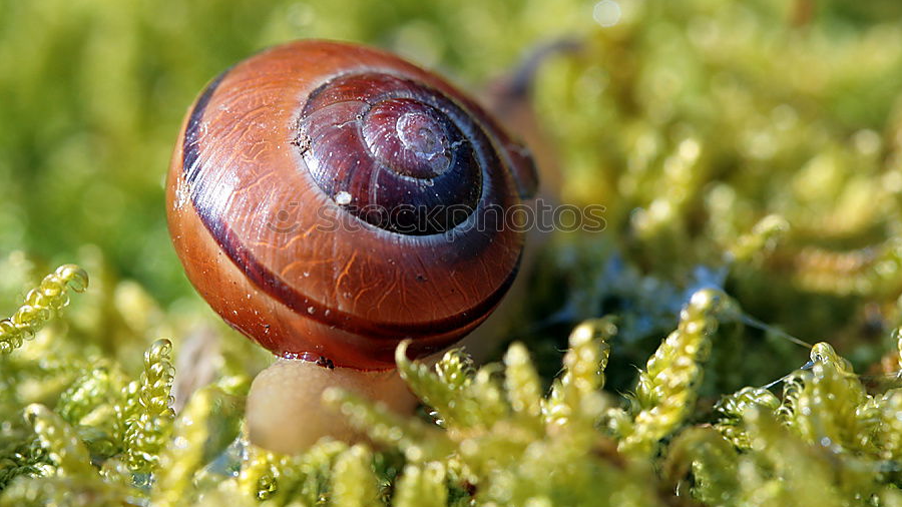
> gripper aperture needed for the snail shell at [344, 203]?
I'd say 1.9 centimetres.
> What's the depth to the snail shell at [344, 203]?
I'd estimate 6.6 centimetres.
